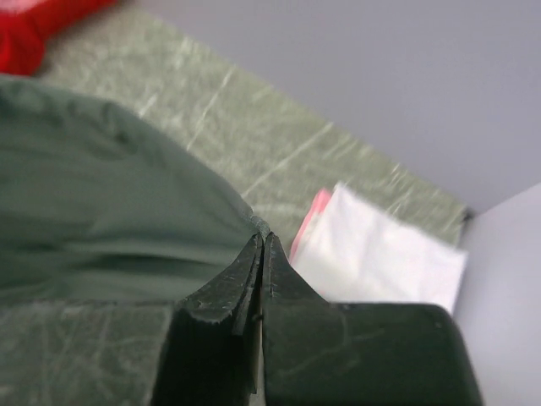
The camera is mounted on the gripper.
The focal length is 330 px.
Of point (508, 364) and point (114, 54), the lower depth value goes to point (508, 364).
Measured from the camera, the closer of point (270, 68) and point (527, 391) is point (527, 391).
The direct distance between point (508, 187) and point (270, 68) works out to 20.2 inches.
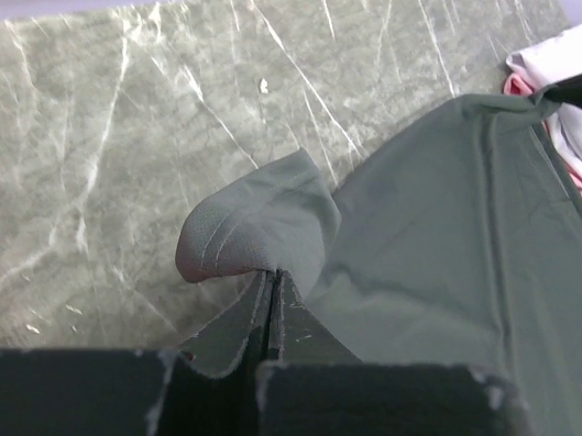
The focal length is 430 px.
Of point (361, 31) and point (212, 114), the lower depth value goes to point (212, 114).
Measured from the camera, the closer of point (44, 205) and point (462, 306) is point (44, 205).
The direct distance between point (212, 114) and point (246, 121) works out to 1.1 inches.
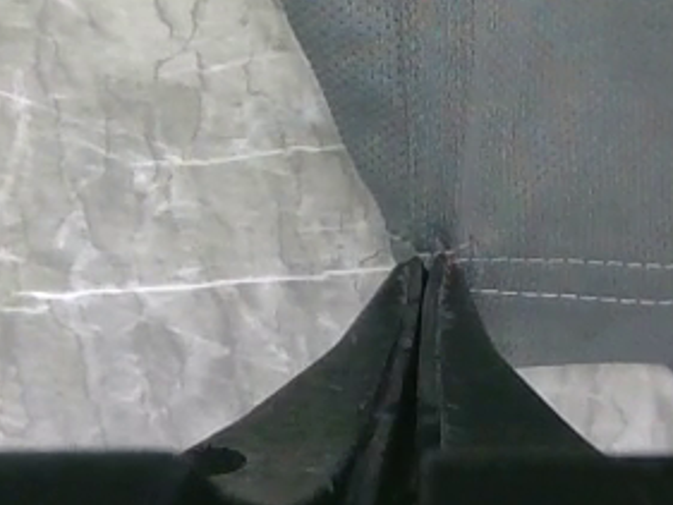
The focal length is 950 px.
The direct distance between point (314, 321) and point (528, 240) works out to 1.6 inches.
